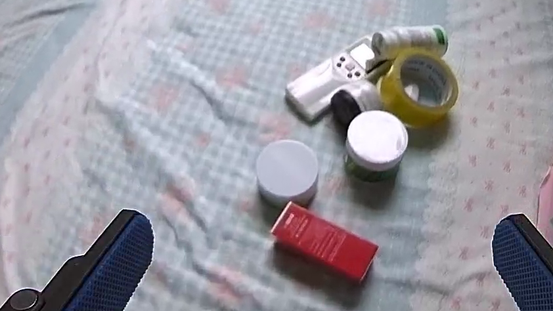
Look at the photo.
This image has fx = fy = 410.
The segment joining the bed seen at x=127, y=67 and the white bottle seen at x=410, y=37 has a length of 16.4 inches.
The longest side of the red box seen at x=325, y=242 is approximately 4.2 inches.
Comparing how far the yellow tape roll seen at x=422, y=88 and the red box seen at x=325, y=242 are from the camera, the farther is the yellow tape roll.
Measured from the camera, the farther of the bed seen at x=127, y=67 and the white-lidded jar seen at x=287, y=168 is the bed.
